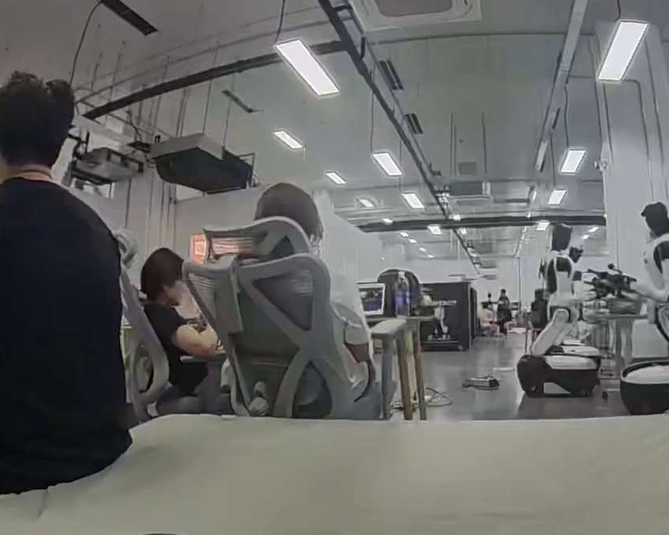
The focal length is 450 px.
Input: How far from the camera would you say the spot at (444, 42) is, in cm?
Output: ~612.4 cm
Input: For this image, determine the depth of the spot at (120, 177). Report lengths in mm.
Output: ~7216 mm
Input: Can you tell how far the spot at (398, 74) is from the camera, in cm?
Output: ~692.2 cm
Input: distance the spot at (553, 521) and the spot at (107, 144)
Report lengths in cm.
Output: ~817.3 cm
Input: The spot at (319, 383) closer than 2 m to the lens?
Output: yes
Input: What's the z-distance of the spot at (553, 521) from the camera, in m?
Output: ~0.450 m
